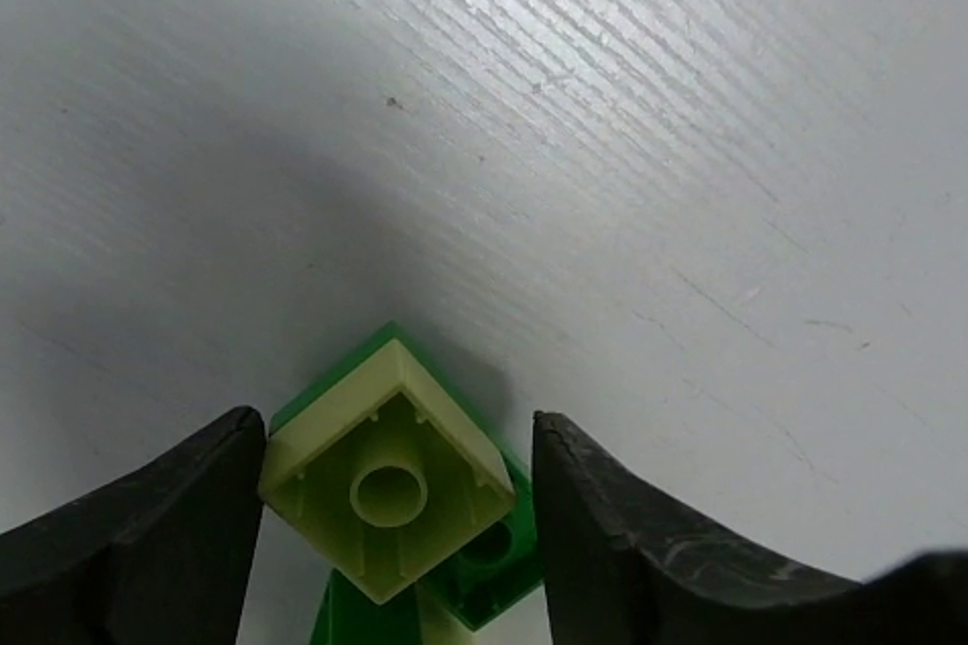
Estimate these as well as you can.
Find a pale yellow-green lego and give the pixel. (389, 491)
